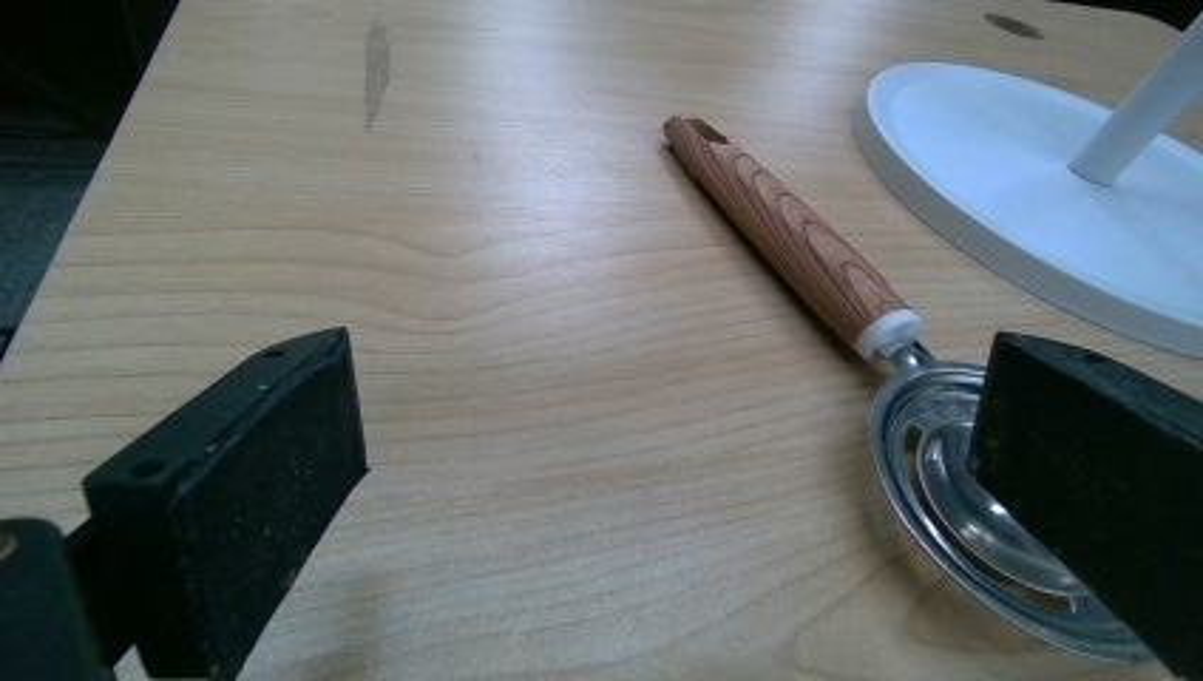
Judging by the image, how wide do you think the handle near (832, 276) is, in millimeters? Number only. 20
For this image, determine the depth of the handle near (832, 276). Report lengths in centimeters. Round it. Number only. 17
